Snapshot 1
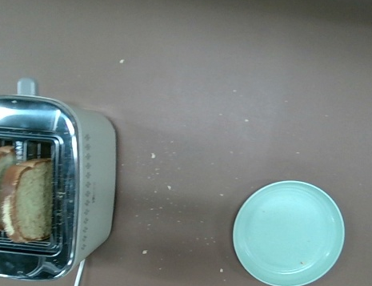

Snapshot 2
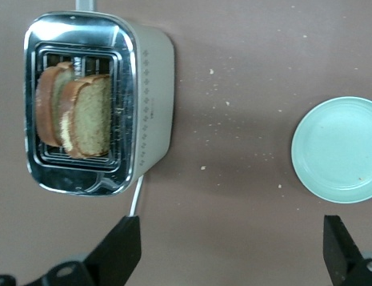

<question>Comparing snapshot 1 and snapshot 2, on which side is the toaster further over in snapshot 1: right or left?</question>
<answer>Left.</answer>
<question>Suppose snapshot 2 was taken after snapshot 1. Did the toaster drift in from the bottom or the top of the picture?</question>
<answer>The bottom.</answer>
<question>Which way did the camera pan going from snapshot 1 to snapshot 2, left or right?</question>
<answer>Left.</answer>
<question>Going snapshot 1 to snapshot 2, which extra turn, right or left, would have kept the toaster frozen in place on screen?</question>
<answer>Right.</answer>
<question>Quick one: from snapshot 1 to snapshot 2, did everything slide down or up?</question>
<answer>Up.</answer>
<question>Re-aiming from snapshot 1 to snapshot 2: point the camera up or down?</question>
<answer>Down.</answer>
